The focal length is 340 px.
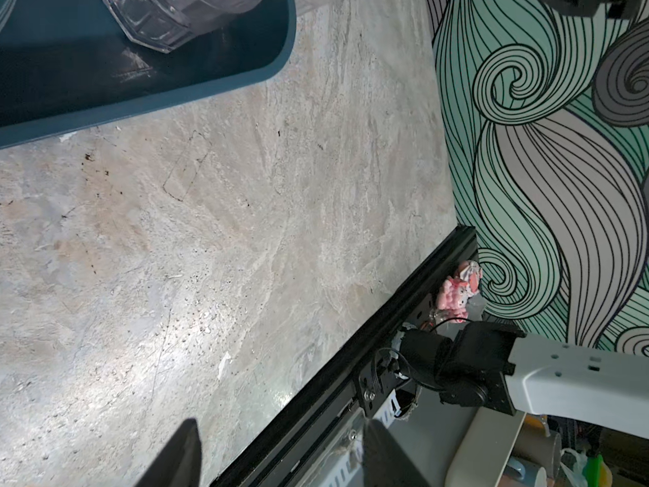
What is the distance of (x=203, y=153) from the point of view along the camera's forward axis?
10.65 inches

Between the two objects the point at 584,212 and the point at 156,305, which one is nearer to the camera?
the point at 156,305

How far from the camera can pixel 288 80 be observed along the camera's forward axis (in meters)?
0.34

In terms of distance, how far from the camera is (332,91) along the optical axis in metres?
0.39

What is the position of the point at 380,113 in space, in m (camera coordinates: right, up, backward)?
(0.069, 0.159, -0.457)

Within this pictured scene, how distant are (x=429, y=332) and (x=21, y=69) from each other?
477 millimetres

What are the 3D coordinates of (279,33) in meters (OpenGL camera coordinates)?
(-0.034, 0.142, -0.243)

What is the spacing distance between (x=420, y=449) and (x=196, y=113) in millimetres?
562

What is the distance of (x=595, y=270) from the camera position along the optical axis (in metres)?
0.62

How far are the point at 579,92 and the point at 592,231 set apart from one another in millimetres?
203

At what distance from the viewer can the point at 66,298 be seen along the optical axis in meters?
0.20

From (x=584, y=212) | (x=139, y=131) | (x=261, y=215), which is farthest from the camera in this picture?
(x=584, y=212)

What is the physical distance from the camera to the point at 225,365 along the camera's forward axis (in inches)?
11.62

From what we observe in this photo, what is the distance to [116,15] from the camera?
21.1cm

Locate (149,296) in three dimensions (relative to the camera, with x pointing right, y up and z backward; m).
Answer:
(-0.133, -0.037, -0.242)

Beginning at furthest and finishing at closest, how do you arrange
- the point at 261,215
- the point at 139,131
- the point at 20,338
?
the point at 261,215, the point at 139,131, the point at 20,338

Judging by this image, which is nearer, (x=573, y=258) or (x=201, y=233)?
(x=201, y=233)

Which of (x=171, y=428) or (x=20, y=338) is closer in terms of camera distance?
(x=20, y=338)

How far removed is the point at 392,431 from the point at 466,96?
0.52m

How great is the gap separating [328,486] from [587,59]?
2.056 ft

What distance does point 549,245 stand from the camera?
0.65 metres

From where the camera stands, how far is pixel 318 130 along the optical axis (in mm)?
371

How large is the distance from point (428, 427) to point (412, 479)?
0.58 m
